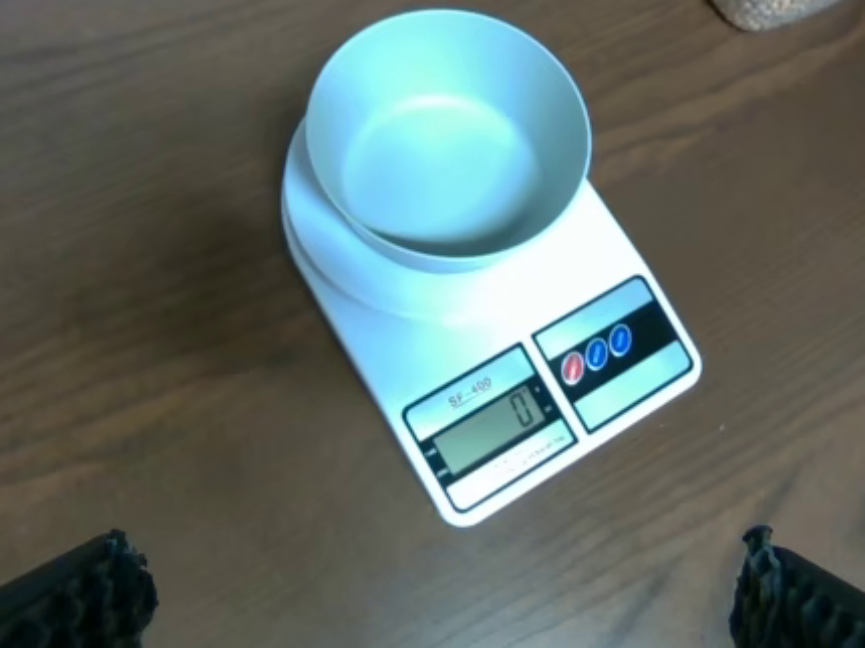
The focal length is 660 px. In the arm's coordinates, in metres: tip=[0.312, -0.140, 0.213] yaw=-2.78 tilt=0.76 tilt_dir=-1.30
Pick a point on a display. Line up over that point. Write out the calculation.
Display: pixel (511, 417)
Where the gripper would land: (401, 562)
Gap right in the image ≈ 0.049 m
Gap up in the image ≈ 0.066 m
Image right, in the arm's axes = (cos(yaw), sin(yaw)) = (cos(-2.78), sin(-2.78)) = (-0.935, -0.354)
Image up, in the arm's axes = (-sin(yaw), cos(yaw)) = (0.354, -0.935)
Move = gap right · image right + gap up · image up = 0.049 · (-0.935, -0.354) + 0.066 · (0.354, -0.935) = (-0.022, -0.079) m
New position = tip + move = (0.312, -0.140) + (-0.022, -0.079) = (0.290, -0.219) m
Distance to move = √((-0.022)² + (-0.079)²) = 0.082 m
Lined up already (within 0.02 m)? 0.082 ≥ 0.02, so no
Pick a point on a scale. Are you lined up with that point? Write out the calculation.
Scale: pixel (520, 353)
Where the gripper would land: (401, 562)
Gap right in the image ≈ 0.053 m
Gap up in the image ≈ 0.097 m
Image right, in the arm's axes = (cos(yaw), sin(yaw)) = (cos(-2.78), sin(-2.78)) = (-0.935, -0.354)
Image up, in the arm's axes = (-sin(yaw), cos(yaw)) = (0.354, -0.935)
Move = gap right · image right + gap up · image up = 0.053 · (-0.935, -0.354) + 0.097 · (0.354, -0.935) = (-0.015, -0.109) m
New position = tip + move = (0.312, -0.140) + (-0.015, -0.109) = (0.297, -0.249) m
Distance to move = √((-0.015)² + (-0.109)²) = 0.110 m
Lined up (within 0.02 m)? 0.110 ≥ 0.02, so no
